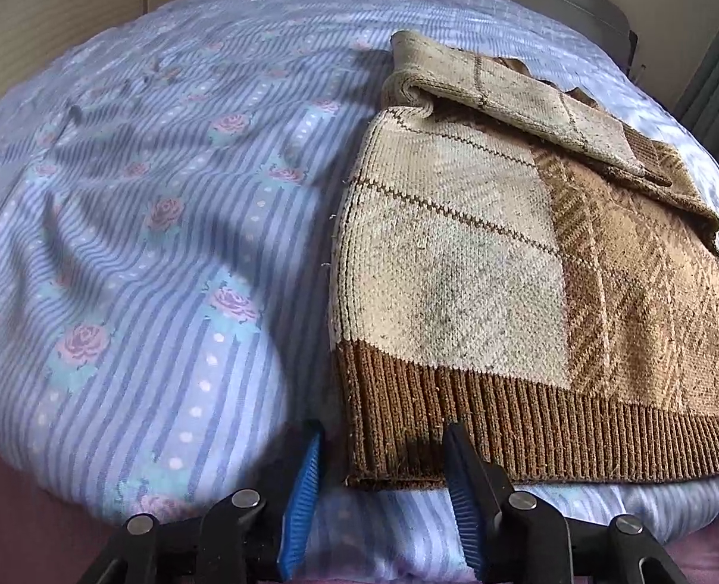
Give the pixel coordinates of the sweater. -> (x=537, y=269)
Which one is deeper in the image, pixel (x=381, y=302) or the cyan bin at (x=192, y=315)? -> I don't see any cyan bin in this image.
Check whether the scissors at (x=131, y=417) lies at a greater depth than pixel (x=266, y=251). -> I can't spot any scissors.
